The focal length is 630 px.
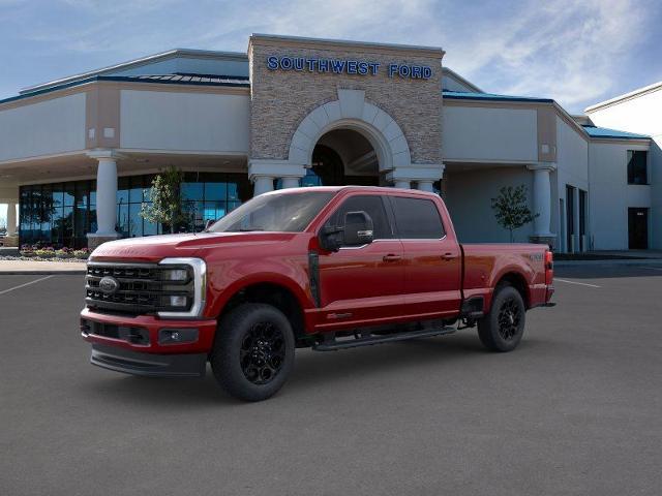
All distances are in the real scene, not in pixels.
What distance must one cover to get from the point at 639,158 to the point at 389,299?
46.0m

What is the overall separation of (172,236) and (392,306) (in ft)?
8.15

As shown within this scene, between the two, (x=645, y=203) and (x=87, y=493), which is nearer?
(x=87, y=493)

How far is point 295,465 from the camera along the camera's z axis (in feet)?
13.7

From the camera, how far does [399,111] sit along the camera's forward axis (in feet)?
100

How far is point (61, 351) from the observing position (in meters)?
8.26

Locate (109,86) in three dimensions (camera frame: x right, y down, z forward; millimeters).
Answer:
(-10391, -7581, 29734)

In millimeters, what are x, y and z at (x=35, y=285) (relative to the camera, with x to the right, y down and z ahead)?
(-8786, 1123, 18891)

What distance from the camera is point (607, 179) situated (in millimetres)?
45344

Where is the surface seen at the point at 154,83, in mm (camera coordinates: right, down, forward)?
(-8311, -7775, 29922)

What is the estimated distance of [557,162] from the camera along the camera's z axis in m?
35.2

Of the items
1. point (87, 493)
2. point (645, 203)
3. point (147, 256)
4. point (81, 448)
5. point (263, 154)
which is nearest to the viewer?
point (87, 493)

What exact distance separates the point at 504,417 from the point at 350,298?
2048mm

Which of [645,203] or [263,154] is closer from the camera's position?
[263,154]

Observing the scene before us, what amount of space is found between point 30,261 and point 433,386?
29.9 metres

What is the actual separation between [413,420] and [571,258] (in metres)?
29.0

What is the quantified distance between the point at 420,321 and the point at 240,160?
2690cm

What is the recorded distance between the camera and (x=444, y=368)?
7.36 metres

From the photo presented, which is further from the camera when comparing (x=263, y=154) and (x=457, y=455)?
(x=263, y=154)

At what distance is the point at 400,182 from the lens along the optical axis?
30891 millimetres

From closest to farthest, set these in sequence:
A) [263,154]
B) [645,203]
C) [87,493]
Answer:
[87,493], [263,154], [645,203]

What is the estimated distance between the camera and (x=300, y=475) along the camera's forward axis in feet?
13.1

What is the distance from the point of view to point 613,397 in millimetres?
5957
